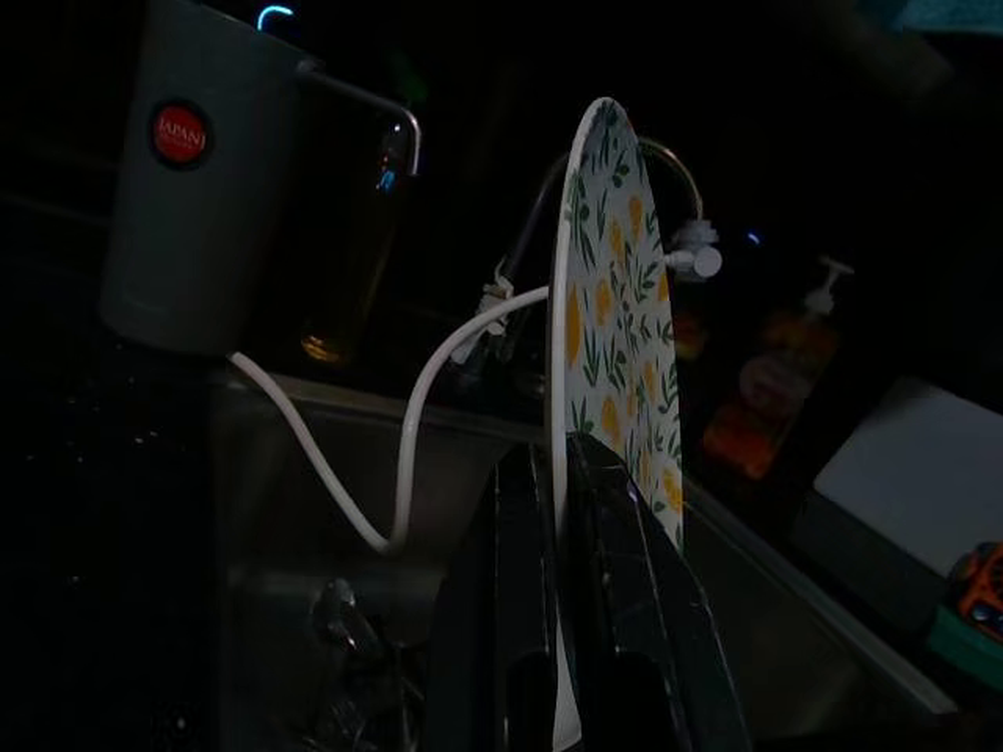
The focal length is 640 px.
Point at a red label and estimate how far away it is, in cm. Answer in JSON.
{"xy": [179, 129], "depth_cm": 42.8}
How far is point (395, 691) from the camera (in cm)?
57.0
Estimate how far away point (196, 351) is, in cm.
49.9
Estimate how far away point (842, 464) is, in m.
0.835
